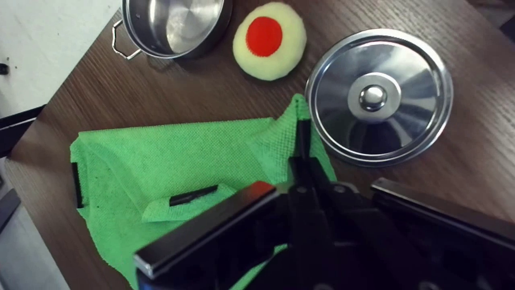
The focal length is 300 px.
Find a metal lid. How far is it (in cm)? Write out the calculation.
Location: (373, 96)
Endpoints: (350, 36), (411, 157)
Size in the image = √((411 − 350)² + (157 − 36)²) = 136 px
Physical size ≈ 9.7 cm
Distance = focal length × physical size / size in the image = 300 × 9.7 / 136 = 21.4 cm
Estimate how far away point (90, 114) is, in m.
0.320
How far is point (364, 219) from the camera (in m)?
0.101
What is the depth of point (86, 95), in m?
0.321
